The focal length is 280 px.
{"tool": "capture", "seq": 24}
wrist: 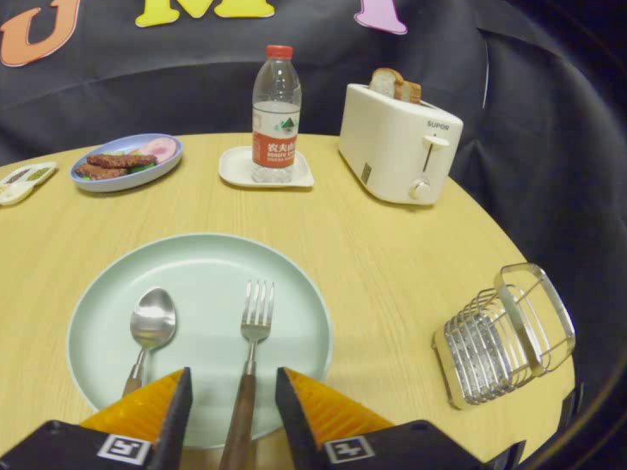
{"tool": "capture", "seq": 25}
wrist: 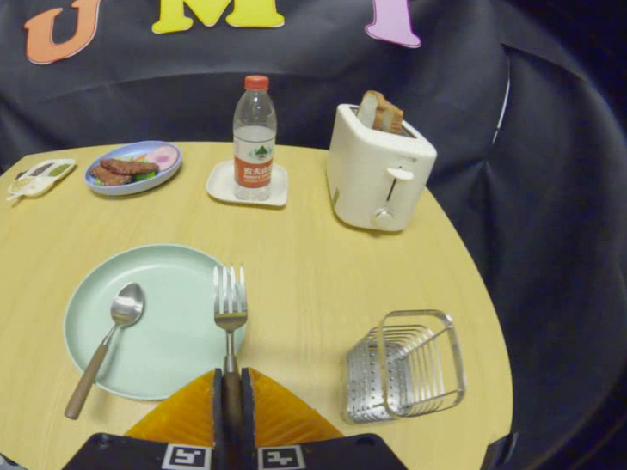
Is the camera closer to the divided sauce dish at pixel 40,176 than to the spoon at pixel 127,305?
No
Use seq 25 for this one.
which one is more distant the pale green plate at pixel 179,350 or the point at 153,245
The farther one is the point at 153,245.
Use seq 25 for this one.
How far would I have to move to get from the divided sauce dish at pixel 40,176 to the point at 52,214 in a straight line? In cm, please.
About 19.3 centimeters apart.
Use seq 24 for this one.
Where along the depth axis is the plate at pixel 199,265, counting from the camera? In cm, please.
Depth: 24.8 centimeters.
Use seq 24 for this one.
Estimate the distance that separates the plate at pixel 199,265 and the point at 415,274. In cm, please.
They're about 23.4 centimeters apart.
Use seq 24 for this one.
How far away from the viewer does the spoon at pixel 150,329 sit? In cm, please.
It's about 17.8 centimeters away.
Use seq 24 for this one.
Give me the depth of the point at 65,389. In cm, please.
11.5 centimeters.
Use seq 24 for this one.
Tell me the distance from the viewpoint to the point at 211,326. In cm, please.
That's 20.3 centimeters.
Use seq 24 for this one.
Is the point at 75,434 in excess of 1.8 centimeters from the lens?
Yes
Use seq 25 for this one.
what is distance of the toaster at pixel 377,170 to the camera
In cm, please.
Estimated at 36.1 centimeters.
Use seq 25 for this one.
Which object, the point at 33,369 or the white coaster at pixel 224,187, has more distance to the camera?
It's the white coaster at pixel 224,187.
